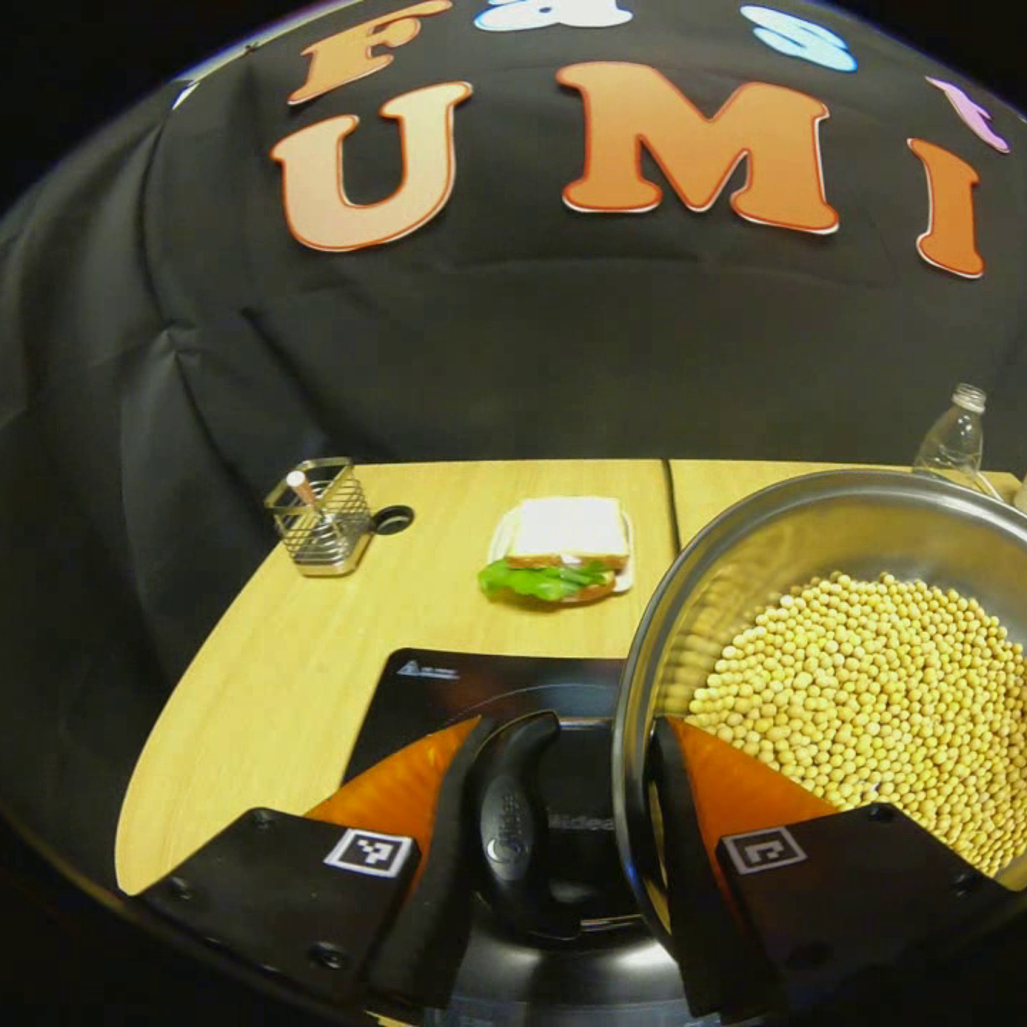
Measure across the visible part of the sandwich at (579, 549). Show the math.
Physical span: about 11.1 cm
Edge pixels: (501, 549), (629, 549)
Span in the image = 629 - 501 = 128 px
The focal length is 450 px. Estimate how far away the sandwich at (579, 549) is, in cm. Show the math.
Depth = focal length * physical span / span in the image = 450 * 11.1 / 128 = 39.0 cm
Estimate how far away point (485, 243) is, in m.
0.415
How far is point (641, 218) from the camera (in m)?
0.379
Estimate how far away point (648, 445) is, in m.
0.605
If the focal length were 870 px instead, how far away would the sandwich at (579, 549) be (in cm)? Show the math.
Depth = focal length * physical span / span in the image = 870 * 11.1 / 128 = 75.4 cm
